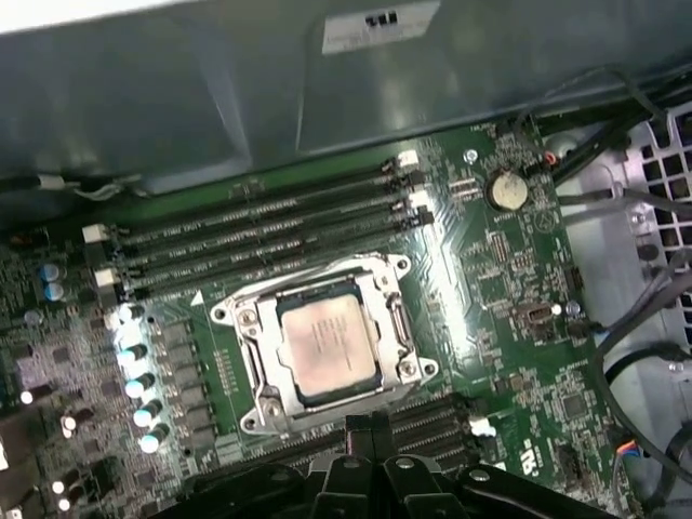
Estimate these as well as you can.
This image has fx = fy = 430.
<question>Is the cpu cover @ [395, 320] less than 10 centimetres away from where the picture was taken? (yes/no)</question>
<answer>no</answer>
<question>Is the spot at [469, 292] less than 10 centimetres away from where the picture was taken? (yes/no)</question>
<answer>no</answer>
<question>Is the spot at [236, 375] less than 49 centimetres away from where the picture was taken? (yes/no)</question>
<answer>yes</answer>
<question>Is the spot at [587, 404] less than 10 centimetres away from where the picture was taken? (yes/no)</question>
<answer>no</answer>
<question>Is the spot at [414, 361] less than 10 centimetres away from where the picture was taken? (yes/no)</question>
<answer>no</answer>
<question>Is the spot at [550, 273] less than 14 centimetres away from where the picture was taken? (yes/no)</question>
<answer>no</answer>
